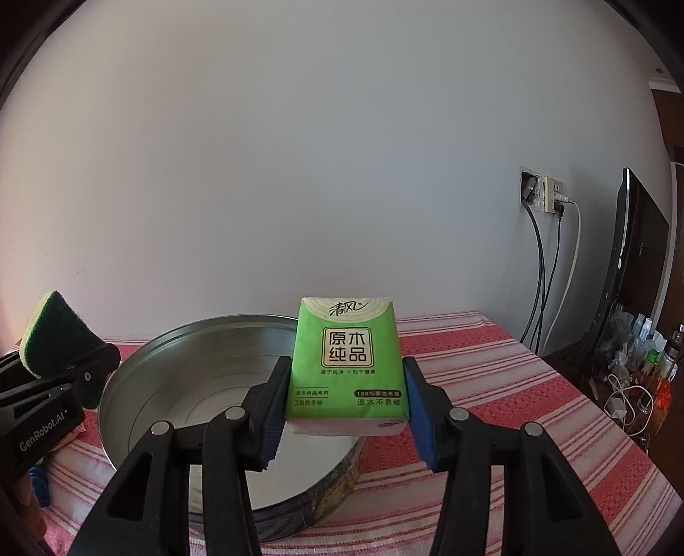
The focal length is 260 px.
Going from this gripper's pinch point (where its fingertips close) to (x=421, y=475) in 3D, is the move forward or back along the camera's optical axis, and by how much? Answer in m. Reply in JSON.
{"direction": "forward", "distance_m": 0.047}

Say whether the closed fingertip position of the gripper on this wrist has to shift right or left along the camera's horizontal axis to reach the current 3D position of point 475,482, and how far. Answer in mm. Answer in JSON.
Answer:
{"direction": "right", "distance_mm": 31}

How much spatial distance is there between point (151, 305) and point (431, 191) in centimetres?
52.9

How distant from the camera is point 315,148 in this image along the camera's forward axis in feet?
1.119

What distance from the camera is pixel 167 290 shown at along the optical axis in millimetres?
372

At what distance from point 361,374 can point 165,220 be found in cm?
39.5

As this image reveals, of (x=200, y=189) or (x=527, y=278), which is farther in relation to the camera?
(x=527, y=278)

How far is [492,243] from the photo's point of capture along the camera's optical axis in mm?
464

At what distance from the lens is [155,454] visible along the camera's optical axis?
4.9 cm

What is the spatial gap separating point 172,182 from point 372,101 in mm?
332

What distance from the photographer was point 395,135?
35.6cm

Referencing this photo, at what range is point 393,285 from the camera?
44.8cm

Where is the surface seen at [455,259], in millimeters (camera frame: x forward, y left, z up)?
(456, -202, 52)

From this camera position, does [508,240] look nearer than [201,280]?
No

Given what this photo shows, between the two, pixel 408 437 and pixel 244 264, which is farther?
pixel 244 264

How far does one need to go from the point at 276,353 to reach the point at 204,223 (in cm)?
22.8

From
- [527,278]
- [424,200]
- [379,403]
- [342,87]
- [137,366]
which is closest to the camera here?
[379,403]

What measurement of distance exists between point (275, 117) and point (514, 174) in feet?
1.511

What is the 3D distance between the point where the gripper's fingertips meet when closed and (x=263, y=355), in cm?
19.5

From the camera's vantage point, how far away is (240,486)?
4.8cm

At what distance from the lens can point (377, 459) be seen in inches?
7.85

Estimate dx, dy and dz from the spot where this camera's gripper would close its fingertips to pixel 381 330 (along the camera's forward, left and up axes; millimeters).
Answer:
(-7, -15, 16)

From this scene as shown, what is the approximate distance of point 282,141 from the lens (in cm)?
32.7

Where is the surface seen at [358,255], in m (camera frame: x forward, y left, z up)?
(0.415, -0.017, 0.051)

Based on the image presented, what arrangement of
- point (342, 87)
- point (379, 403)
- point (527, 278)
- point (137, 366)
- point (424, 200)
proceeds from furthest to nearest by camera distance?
point (527, 278)
point (424, 200)
point (342, 87)
point (137, 366)
point (379, 403)

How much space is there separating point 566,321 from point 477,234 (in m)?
0.553

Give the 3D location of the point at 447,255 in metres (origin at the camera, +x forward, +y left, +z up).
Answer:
(0.450, -0.183, 0.059)
